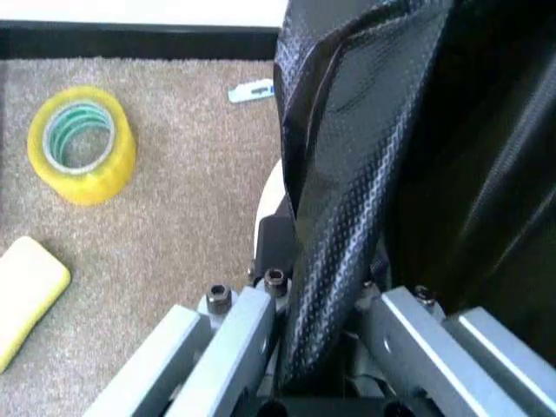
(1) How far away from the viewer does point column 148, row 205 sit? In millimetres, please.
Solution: Approximately 413mm.
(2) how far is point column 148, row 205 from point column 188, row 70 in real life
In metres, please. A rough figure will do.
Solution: Approximately 0.19m.
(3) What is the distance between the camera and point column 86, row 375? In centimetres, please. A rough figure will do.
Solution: Approximately 34cm.
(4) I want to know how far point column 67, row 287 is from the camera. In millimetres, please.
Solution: Approximately 361mm.
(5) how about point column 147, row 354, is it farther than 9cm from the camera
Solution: Nope.
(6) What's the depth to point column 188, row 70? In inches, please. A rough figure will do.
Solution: Approximately 19in.
